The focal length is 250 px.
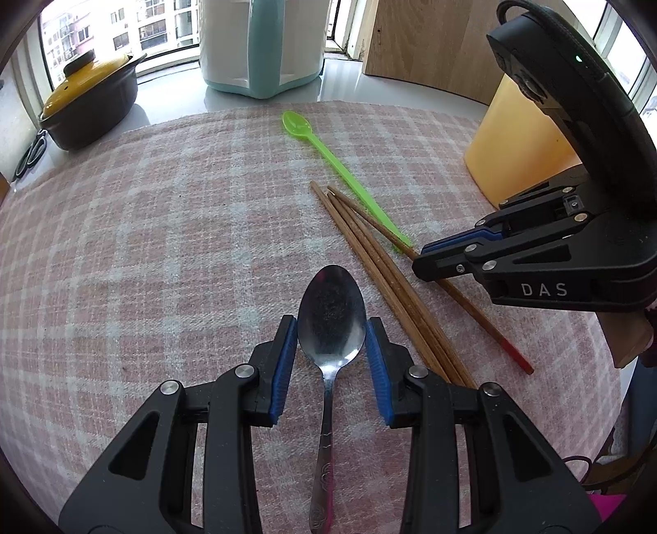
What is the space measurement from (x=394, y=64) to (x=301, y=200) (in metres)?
0.334

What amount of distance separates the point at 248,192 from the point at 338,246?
7.8 cm

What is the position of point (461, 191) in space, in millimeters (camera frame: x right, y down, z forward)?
(128, -66, 216)

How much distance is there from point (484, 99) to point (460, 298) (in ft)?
1.606

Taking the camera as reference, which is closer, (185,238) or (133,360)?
(133,360)

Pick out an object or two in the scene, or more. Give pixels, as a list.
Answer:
- dark pot (92,97)
- teal-and-white box (262,45)

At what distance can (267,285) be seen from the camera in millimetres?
147

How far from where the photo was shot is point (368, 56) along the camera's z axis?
11.76 inches

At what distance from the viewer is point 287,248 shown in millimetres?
160

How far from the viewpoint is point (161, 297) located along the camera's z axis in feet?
0.430

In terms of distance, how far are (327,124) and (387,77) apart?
22.1cm

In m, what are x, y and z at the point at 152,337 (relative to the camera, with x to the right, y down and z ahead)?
(-0.106, 0.047, 0.119)

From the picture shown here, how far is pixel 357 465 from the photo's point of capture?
0.105 metres

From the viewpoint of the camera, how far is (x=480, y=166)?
215 mm

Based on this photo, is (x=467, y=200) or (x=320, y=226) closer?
(x=320, y=226)

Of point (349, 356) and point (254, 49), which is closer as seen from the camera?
point (349, 356)

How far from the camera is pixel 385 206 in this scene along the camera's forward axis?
0.622 feet

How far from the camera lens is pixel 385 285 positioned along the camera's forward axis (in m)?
0.154
